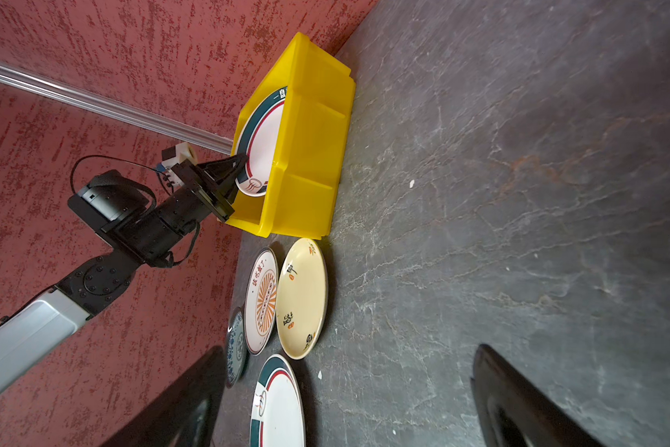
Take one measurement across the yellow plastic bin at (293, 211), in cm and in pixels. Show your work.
True size ~ 22.8 cm
Edges: (273, 233), (309, 38)
Size in pixels = sqrt((309 - 273)**2 + (233 - 38)**2) = 198 px
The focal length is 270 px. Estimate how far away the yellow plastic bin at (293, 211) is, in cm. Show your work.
Distance from the camera = focal length * true size / size in pixels = 270 * 22.8 / 198 = 31.1 cm
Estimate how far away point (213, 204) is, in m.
0.414
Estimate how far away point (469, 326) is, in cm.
18.6
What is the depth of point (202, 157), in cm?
82.2
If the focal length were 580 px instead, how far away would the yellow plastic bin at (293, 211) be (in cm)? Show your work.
Distance from the camera = focal length * true size / size in pixels = 580 * 22.8 / 198 = 66.8 cm
